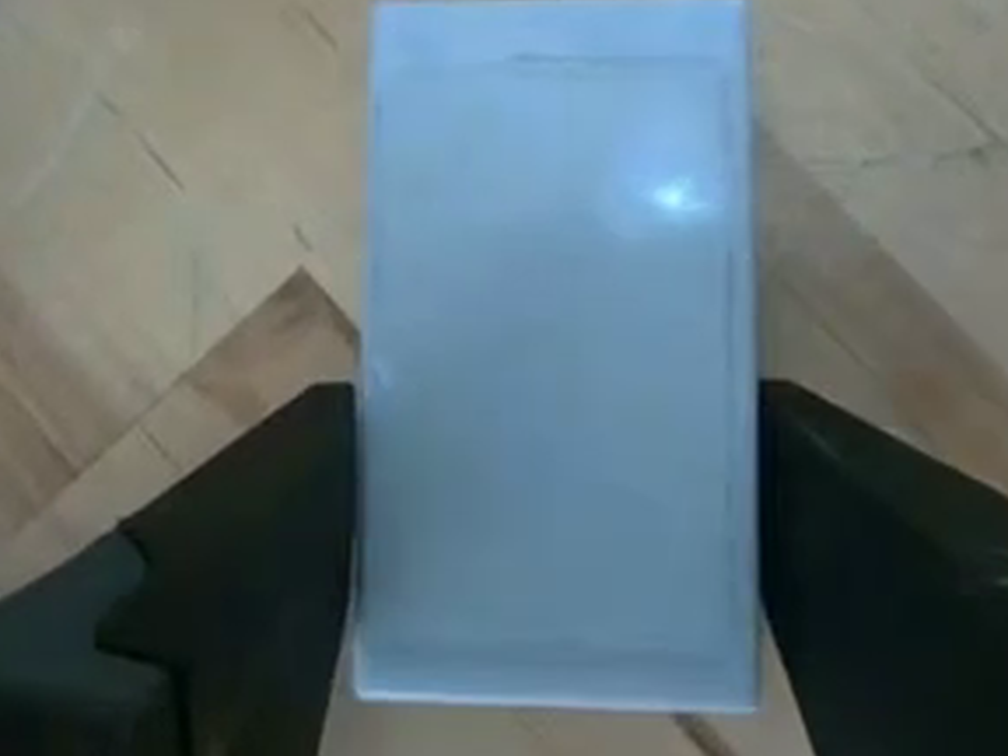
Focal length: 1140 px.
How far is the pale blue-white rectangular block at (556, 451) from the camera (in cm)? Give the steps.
True span ≈ 5.8 cm
Edge pixels: (556, 1), (556, 705)
Apparent span = 705 − 1 = 704 px
Depth = focal length × true span ÷ apparent span = 1140 × 5.8 ÷ 704 = 9.4 cm
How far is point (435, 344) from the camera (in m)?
0.096
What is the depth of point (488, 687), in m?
0.093
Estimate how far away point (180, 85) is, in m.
0.114
